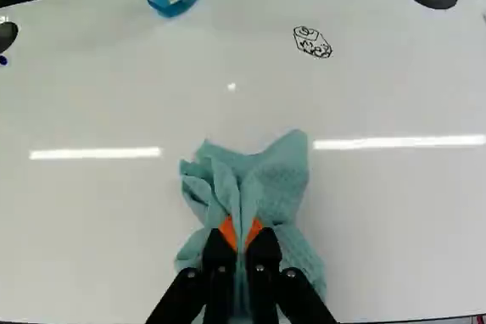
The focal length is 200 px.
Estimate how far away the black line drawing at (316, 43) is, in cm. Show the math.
True size: about 7.0 cm
Endpoints: (293, 33), (332, 51)
Size in pixels = sqrt((332 - 293)^2 + (51 - 33)^2) = 43 px
Depth = focal length * true size / size in pixels = 200 * 7.0 / 43 = 32.6 cm
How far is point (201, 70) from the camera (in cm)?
32.8
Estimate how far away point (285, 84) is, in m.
0.311
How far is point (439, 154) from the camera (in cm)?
26.9
